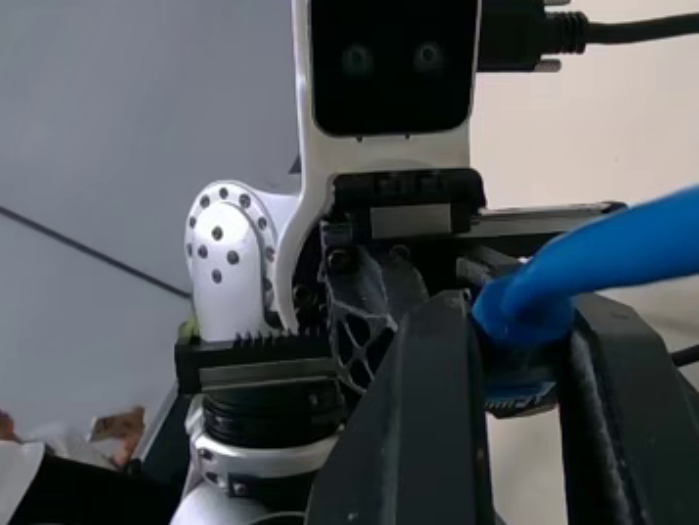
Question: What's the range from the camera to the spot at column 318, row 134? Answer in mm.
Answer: Around 192 millimetres.

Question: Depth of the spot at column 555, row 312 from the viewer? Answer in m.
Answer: Approximately 0.077 metres.

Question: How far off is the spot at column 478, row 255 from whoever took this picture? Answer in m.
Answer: Estimated at 0.173 metres.

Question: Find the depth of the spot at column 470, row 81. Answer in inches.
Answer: About 7.4 inches from the camera.

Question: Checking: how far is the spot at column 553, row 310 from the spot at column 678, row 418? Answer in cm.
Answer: The distance is about 1.6 centimetres.

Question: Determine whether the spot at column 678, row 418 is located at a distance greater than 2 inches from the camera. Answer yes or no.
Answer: Yes.

